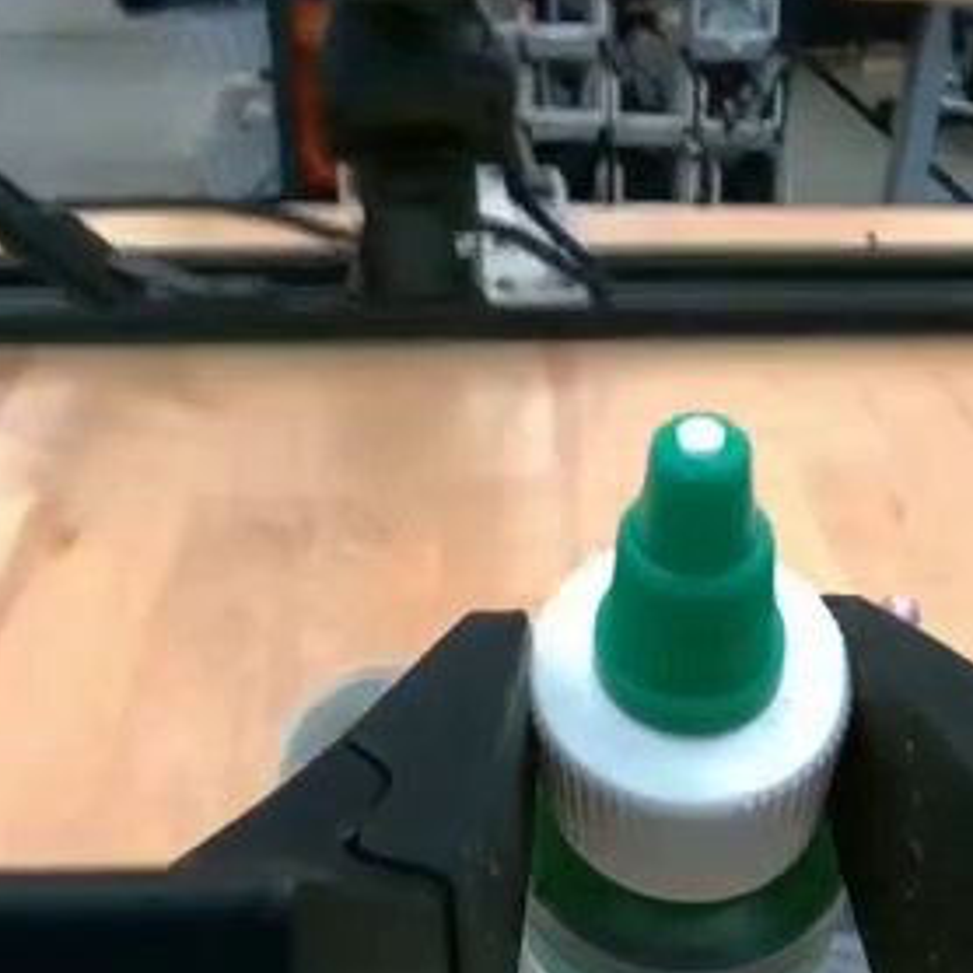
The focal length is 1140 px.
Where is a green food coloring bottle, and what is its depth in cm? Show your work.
Location: (691, 652)
Opposite edges: (545, 739), (835, 746)
Size in the image = sqrt((835 - 545)^2 + (746 - 739)^2) = 290 px
True size ≈ 2.2 cm
Depth = focal length * true size / size in the image = 1140 * 2.2 / 290 = 8.6 cm
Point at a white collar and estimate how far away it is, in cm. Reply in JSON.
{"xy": [673, 799], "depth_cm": 8.5}
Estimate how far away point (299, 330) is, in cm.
53.1
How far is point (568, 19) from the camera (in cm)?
202.3
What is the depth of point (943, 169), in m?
3.226
